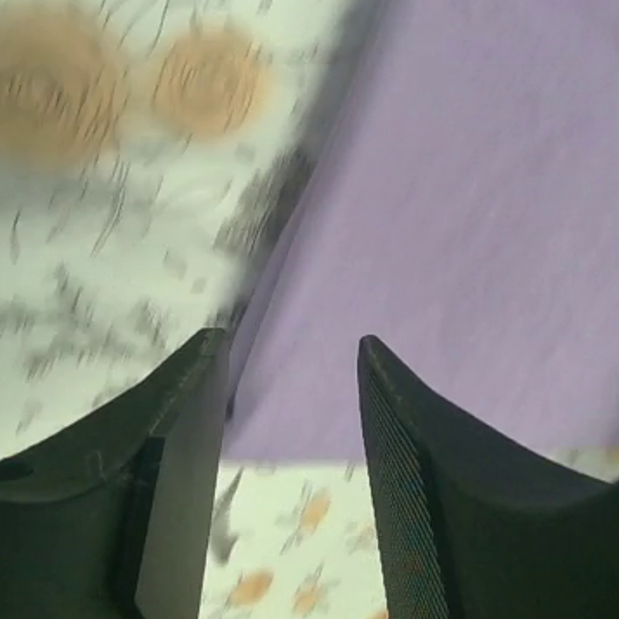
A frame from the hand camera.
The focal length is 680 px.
Determine how far the end effector tips are from the lavender cloth @ 609,85. (Unit: inches) Roughly is fine. 7 inches
